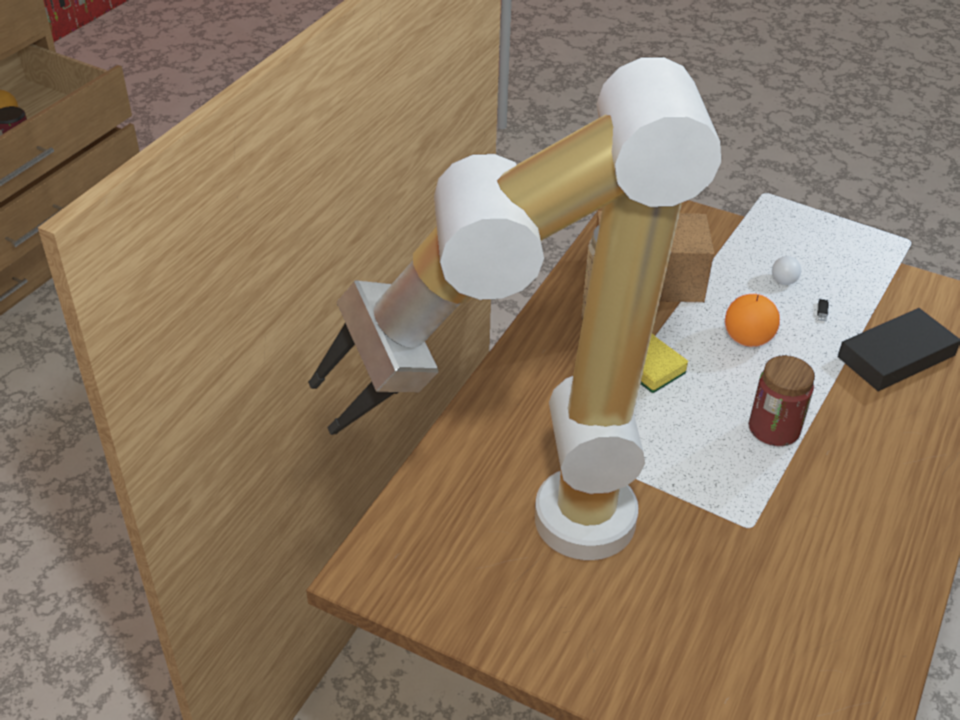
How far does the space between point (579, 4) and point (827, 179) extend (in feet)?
4.045

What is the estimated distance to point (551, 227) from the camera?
1.047m

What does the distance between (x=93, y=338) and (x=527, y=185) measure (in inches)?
19.50

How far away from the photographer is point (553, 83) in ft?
12.093

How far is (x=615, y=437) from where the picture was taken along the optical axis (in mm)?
1233

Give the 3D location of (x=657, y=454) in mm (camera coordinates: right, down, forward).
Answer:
(225, 120, 1485)

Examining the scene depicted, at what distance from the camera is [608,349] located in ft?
3.838

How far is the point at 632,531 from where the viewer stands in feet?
4.492

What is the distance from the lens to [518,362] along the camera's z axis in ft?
5.267

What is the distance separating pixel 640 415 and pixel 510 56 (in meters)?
2.509

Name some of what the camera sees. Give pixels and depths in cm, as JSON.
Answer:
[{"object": "box", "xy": [898, 349], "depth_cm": 159.2}, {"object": "jar", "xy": [782, 400], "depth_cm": 143.7}]

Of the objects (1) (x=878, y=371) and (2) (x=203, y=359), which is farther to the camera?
(1) (x=878, y=371)

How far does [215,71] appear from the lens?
145.79 inches

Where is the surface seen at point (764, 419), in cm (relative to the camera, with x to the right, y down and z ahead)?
(35.7, 7.5, 147.2)

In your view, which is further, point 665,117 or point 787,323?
point 787,323

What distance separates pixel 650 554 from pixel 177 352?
598 millimetres

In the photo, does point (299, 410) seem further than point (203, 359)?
Yes

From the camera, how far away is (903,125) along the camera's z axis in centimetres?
354.0
